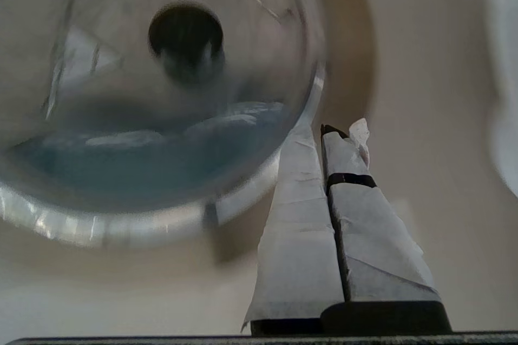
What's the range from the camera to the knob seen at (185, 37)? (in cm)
roughly 23.1 cm

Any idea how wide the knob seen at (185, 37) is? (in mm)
roughly 48 mm

